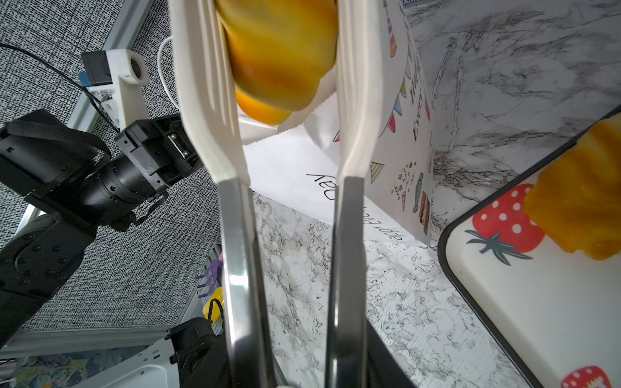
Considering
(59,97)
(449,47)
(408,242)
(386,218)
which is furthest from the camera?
(59,97)

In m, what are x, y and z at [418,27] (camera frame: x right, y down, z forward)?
(0.233, -0.296, 0.431)

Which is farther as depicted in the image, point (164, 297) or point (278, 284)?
point (164, 297)

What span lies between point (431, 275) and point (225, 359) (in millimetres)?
295

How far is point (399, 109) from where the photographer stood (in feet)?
0.56

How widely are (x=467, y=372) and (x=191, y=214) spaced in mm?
643

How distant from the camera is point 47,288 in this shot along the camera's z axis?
226 millimetres

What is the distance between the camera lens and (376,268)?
332 mm

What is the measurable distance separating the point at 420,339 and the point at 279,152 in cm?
28.4

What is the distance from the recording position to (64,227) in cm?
22.3

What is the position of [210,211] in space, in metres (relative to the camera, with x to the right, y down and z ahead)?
(-0.274, 0.071, 0.658)

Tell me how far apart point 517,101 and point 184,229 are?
2.439ft

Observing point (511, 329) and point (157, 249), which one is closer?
point (511, 329)

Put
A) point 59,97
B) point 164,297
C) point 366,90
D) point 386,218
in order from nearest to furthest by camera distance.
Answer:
1. point 366,90
2. point 386,218
3. point 59,97
4. point 164,297

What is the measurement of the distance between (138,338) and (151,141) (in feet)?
2.25

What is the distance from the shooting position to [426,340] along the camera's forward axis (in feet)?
0.86

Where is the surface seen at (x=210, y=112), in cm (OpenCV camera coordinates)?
(-2.9, -2.2, 6.9)

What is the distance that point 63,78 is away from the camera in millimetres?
409

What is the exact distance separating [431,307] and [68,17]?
0.73 metres

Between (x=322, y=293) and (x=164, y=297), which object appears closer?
(x=322, y=293)

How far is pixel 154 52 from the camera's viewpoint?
18.54 inches

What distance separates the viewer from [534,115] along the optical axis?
26.5cm

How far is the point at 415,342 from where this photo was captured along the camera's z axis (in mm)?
270
